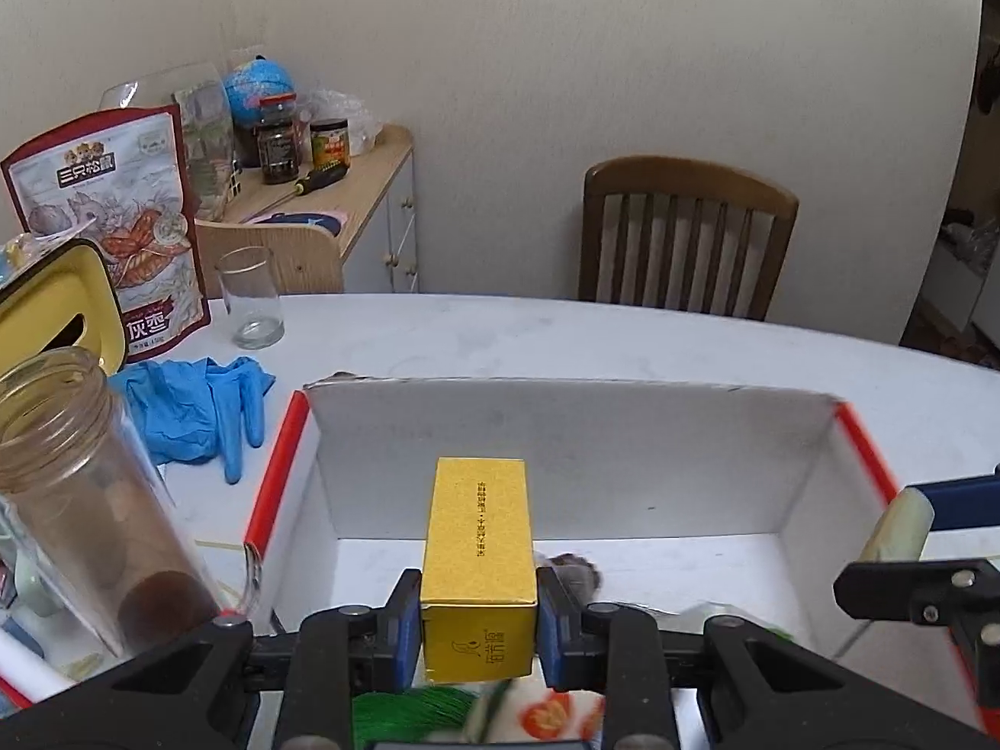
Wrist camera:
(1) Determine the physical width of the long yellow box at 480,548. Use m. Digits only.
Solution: 0.028
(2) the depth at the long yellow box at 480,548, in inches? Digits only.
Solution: 5.7
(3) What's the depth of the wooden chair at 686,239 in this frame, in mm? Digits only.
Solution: 1084
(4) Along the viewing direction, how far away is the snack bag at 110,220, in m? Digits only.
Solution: 0.388
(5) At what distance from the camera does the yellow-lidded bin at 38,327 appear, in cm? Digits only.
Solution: 32.0
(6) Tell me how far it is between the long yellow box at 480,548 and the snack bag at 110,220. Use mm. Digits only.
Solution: 453
